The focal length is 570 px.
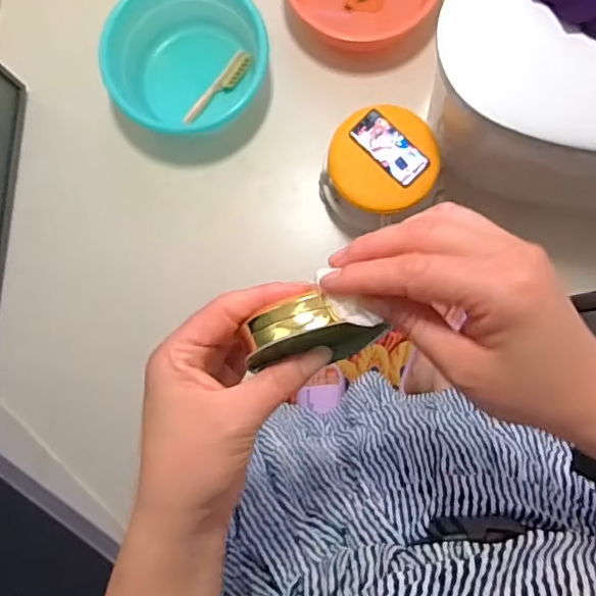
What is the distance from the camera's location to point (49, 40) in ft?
5.282

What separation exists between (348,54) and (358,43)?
40mm

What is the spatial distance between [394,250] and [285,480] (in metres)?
0.286

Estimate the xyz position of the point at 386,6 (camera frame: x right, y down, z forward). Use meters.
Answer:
(0.221, -0.729, 1.435)

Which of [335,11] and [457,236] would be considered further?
[335,11]

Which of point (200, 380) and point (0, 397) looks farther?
point (0, 397)

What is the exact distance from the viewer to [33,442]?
145.4cm

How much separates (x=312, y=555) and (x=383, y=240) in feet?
0.795

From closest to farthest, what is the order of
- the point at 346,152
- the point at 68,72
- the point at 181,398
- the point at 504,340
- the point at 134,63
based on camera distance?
the point at 504,340, the point at 181,398, the point at 346,152, the point at 134,63, the point at 68,72

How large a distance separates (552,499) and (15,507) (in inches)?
55.14

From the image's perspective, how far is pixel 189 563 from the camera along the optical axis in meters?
0.292

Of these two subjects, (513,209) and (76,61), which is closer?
(513,209)

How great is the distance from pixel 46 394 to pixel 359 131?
1024 mm

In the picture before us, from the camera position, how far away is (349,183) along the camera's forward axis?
4.011 feet

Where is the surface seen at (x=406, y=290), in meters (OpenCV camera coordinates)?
(0.048, -0.003, 0.253)

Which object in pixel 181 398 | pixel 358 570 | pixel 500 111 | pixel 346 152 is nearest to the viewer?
pixel 181 398

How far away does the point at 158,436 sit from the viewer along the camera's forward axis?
11.23 inches

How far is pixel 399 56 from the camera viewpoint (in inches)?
52.89

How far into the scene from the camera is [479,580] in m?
0.304

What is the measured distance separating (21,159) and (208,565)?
146.0 cm

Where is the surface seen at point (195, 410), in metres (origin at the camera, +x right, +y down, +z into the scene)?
(-0.050, 0.055, 0.278)

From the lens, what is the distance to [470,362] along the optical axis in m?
0.255

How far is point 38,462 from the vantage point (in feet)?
4.768
